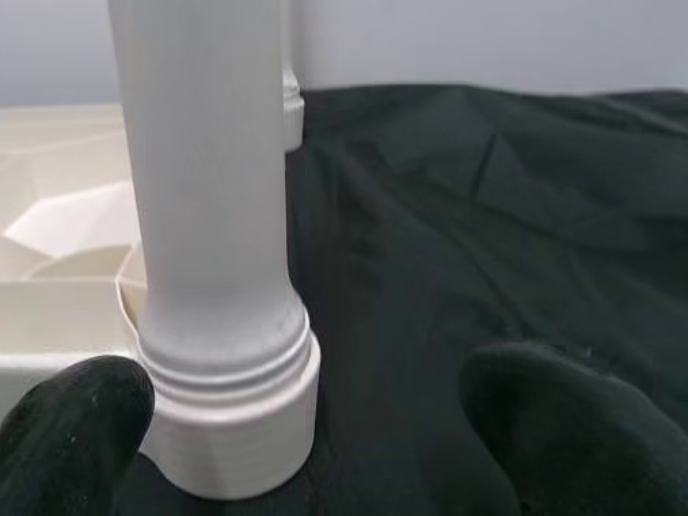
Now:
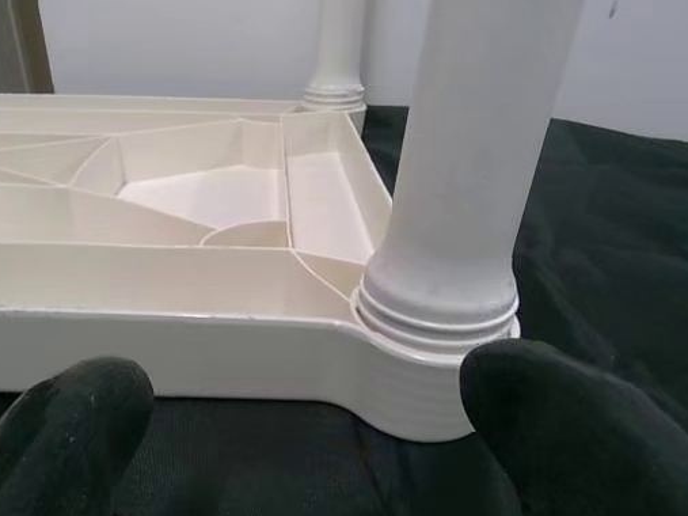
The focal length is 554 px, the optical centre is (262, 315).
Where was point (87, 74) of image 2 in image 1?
out of view
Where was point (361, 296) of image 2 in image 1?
moved
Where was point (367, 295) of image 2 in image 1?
moved
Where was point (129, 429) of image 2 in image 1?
on the gripper
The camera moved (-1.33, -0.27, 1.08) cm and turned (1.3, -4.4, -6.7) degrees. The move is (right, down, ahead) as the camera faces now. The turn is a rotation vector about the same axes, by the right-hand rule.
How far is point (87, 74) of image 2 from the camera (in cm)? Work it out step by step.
In image 1: out of view, so can't triangulate
Estimated depth ≈ 51.6 cm
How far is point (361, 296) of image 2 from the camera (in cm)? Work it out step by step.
In image 1: it moved, so can't triangulate
Estimated depth ≈ 16.4 cm
